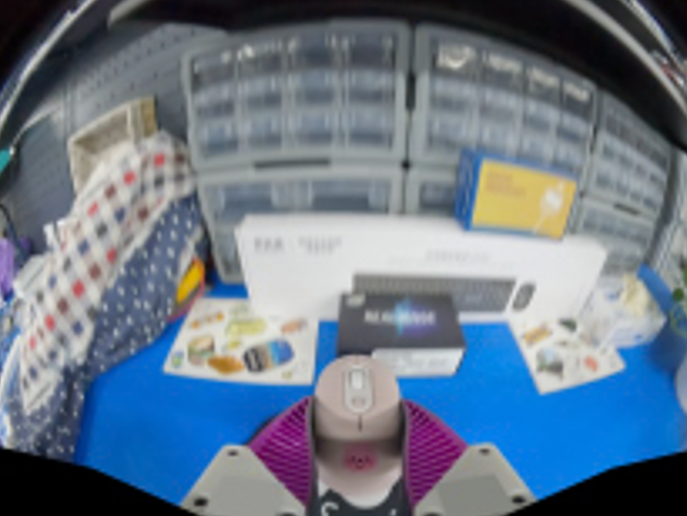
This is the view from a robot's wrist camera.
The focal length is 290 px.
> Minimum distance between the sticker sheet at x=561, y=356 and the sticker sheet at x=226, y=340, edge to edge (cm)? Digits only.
28.0
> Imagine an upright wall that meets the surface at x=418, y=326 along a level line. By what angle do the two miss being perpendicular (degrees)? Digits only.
3
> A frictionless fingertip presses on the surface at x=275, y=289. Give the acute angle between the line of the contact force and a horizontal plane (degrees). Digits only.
1
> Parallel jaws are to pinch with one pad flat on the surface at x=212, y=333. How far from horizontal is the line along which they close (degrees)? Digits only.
90
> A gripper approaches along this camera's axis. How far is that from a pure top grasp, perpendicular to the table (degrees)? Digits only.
58
